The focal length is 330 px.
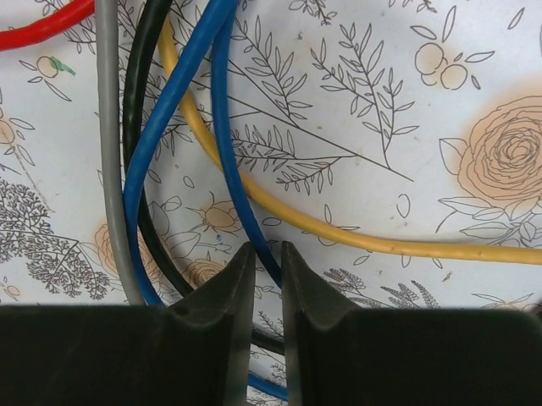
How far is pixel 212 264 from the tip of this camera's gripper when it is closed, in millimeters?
31

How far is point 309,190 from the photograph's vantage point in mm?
136

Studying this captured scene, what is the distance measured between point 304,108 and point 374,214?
5.2 centimetres

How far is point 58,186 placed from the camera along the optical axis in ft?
0.505

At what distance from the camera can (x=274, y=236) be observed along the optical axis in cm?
14.9

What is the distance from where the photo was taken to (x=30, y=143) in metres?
0.145

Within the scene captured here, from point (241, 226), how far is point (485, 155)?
9.9cm

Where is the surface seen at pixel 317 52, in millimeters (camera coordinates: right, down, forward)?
(15, -52, 112)

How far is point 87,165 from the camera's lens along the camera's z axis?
146mm

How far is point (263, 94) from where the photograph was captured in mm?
121

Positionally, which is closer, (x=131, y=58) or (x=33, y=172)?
(x=131, y=58)

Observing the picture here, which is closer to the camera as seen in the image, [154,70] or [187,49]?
[187,49]

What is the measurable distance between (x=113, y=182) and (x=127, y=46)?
50mm

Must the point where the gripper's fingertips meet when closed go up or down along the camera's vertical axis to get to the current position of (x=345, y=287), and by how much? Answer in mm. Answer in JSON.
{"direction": "down", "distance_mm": 19}

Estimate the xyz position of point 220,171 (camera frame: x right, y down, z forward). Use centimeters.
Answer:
(-2.1, -1.5, 13.7)

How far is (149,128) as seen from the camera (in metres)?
0.109

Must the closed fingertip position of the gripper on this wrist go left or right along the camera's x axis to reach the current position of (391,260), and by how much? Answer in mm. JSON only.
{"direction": "right", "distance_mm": 54}

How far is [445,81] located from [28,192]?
7.28 inches

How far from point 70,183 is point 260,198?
3.51 inches

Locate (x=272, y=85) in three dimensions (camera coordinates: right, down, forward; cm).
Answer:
(0.0, -4.3, 11.9)

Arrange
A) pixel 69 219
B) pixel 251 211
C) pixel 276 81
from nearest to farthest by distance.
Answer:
pixel 276 81, pixel 251 211, pixel 69 219

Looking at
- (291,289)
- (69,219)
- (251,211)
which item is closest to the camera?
(291,289)

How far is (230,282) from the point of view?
0.097 metres

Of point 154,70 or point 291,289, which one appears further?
point 154,70

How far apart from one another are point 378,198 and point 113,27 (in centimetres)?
11.2

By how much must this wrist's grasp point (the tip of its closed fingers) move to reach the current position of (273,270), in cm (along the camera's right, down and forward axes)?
(0.3, 1.0, 0.3)

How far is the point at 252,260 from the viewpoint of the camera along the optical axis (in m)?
0.125
